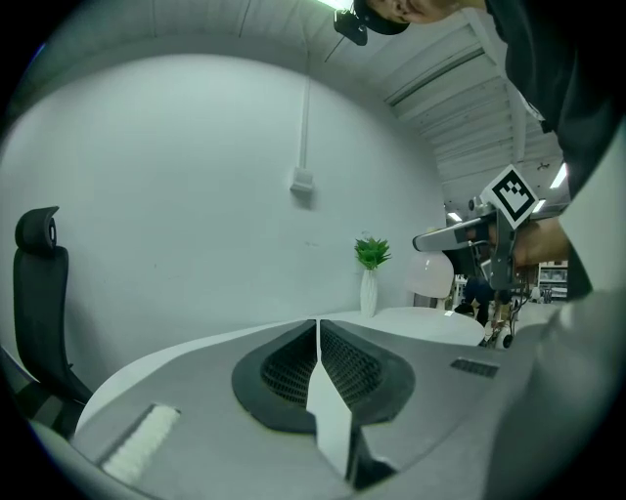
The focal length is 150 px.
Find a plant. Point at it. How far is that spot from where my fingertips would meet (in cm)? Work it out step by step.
Where the fingertips would meet: pixel (323, 316), depth ≈ 11.0 cm
Plant: pixel (370, 250), depth ≈ 57.7 cm
Ahead = object depth − fingertip depth = 57.7 − 11.0 = 46.7 cm
Right of the fingertips ≈ 22.1 cm
Down from the fingertips ≈ -4.8 cm
Distance = √(ahead² + right² + down²) = √(46.7² + 22.1² + (-4.8)²) = 51.9 cm
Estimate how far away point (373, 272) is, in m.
0.60
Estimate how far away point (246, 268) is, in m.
0.51
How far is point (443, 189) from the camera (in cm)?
177.0
